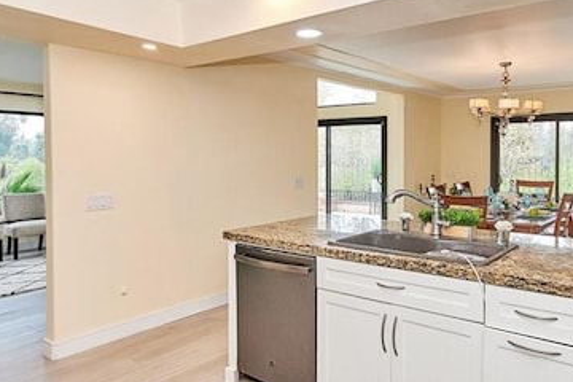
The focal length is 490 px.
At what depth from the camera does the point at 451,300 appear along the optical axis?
2.01 m

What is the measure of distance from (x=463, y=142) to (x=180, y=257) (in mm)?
5119

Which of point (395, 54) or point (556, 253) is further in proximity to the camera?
point (395, 54)

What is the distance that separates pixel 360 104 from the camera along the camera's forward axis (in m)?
7.66

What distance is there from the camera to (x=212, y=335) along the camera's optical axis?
392cm

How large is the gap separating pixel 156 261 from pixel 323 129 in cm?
467

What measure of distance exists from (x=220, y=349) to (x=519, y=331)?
2354 millimetres

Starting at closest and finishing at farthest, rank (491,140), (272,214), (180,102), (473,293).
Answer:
(473,293)
(180,102)
(272,214)
(491,140)

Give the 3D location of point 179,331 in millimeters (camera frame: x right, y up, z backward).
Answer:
(-857, -1143, -4035)

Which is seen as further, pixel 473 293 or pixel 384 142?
pixel 384 142

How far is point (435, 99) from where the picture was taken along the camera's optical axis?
25.2 feet

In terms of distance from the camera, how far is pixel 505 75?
5250mm

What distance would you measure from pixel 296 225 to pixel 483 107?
3.21m

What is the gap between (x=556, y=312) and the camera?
172cm

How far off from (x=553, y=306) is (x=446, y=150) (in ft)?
20.9

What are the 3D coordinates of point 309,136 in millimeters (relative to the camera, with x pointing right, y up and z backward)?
(275, 618, -5458)

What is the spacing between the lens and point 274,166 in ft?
16.8

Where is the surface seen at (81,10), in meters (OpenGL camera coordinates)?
(-1.18, 1.05, -2.95)

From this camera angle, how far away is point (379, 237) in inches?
111

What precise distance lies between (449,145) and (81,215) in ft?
19.2

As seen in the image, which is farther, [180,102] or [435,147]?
[435,147]

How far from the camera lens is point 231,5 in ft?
10.1

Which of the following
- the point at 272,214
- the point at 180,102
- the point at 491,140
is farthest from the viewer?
the point at 491,140
